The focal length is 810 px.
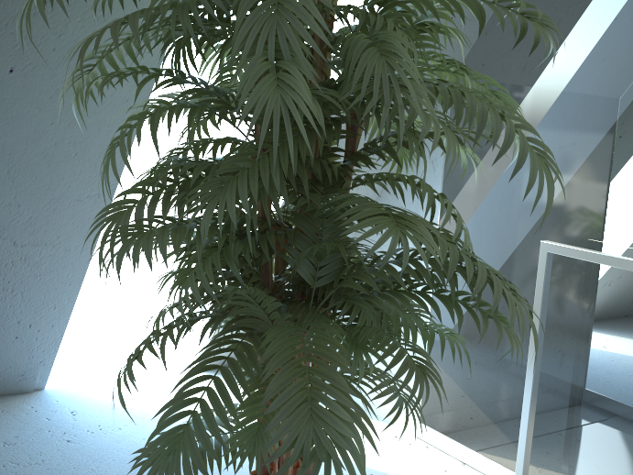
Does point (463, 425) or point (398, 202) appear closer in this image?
point (463, 425)

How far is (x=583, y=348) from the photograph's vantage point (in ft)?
8.15

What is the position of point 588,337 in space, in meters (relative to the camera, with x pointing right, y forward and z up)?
(0.83, 2.47, -0.30)

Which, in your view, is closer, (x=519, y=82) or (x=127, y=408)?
(x=519, y=82)

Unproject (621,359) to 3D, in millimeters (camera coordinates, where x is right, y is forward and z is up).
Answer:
(892, 2375, -357)

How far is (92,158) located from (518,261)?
141 centimetres

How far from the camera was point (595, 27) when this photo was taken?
7.92ft

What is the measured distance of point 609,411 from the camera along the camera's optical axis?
2.41 m

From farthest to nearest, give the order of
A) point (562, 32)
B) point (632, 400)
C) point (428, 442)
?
1. point (428, 442)
2. point (562, 32)
3. point (632, 400)

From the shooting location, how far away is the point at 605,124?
2.40m

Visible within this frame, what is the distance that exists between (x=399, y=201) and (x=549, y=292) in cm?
79

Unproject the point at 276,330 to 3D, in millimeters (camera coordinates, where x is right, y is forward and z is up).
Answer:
(-69, 1394, -158)

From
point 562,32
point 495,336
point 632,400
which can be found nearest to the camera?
point 632,400

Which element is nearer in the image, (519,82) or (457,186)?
(519,82)

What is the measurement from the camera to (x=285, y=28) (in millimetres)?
1208

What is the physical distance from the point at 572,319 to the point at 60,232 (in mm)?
1668

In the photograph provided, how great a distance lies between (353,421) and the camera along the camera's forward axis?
1234 mm

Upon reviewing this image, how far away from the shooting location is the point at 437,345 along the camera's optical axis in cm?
302

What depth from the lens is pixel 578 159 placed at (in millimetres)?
2480

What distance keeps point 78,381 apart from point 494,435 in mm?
1722

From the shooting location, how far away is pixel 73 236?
2730 mm

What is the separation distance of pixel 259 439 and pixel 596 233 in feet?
4.61

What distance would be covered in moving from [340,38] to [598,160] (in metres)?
1.26
